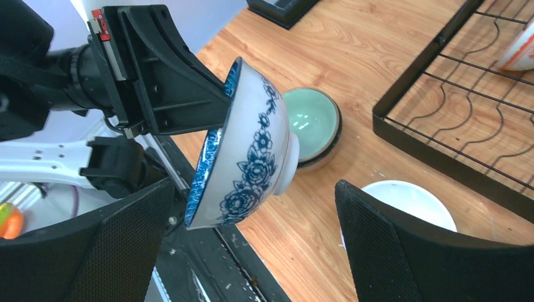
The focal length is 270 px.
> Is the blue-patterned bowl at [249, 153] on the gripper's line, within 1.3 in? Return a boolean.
True
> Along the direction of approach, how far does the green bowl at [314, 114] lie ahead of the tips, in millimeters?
225
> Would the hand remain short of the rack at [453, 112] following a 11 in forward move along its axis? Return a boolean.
False
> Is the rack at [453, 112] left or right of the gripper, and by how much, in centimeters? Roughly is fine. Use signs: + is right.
27
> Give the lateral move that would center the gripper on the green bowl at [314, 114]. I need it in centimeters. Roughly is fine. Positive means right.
8
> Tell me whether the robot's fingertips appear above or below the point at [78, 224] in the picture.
Above
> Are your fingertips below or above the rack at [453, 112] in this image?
Below
